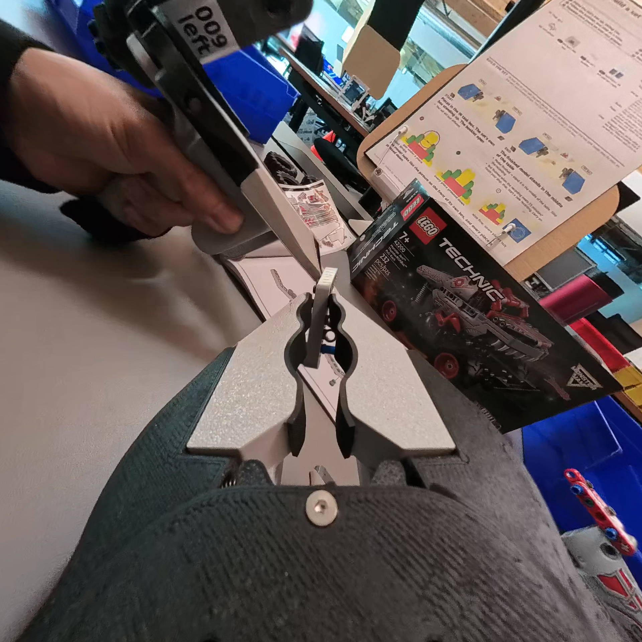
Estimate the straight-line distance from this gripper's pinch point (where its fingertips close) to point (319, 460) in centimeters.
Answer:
11.2

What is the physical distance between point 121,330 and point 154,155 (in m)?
0.097

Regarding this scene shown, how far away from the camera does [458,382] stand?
0.329m

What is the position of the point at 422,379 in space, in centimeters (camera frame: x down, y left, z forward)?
(1.8, -3.1, 8.3)

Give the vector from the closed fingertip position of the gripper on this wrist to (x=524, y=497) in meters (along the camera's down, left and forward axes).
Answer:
(0.050, -0.042, -0.098)

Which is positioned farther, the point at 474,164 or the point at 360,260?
the point at 474,164

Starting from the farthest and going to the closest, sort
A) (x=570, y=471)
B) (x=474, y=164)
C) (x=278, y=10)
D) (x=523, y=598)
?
(x=474, y=164) → (x=570, y=471) → (x=278, y=10) → (x=523, y=598)

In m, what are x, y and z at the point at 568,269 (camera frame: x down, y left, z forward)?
(-0.390, -1.886, 2.049)

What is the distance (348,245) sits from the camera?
1.417ft

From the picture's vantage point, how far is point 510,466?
2.36 inches

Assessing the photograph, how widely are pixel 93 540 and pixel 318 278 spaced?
0.136 metres

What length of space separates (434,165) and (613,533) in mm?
457

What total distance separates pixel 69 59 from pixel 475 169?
46.7 centimetres

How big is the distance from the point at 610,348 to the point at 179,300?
1843 millimetres

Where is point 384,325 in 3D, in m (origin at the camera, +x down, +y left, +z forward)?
(0.006, -0.083, 0.356)

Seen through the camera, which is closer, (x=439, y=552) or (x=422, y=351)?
(x=439, y=552)

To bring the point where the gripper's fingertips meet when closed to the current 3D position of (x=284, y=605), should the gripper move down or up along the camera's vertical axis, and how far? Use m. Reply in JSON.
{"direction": "down", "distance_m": 0.056}

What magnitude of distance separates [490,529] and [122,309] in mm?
196

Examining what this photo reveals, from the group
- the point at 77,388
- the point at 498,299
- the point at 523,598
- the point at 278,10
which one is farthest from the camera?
the point at 498,299

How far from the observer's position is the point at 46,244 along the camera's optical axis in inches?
6.32

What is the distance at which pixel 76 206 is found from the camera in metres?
0.167

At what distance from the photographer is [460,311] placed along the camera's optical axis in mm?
307

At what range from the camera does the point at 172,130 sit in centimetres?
13.8

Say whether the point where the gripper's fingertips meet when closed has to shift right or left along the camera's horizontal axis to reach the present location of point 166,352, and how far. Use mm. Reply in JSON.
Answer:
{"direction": "left", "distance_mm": 94}

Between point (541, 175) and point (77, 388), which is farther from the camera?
point (541, 175)

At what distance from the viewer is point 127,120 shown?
0.130 m

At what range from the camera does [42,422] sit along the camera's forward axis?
0.115m
